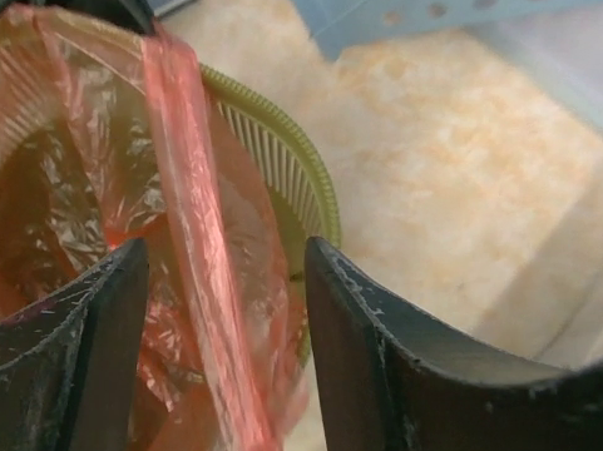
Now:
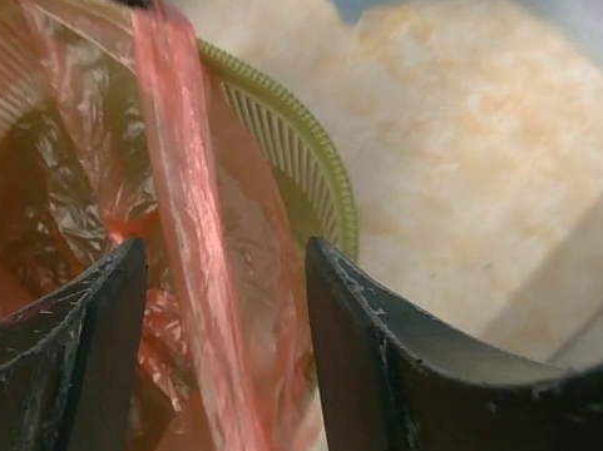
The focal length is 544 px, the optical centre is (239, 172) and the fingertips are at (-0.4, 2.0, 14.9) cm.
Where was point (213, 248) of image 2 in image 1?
[215, 240]
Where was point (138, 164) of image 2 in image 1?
[139, 178]
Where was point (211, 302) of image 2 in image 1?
[213, 286]
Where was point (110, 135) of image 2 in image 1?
[115, 151]
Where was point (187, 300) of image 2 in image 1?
[192, 284]
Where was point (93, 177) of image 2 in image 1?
[98, 189]
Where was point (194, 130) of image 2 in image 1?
[198, 140]
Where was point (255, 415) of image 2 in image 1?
[253, 385]
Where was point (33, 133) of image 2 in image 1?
[38, 152]
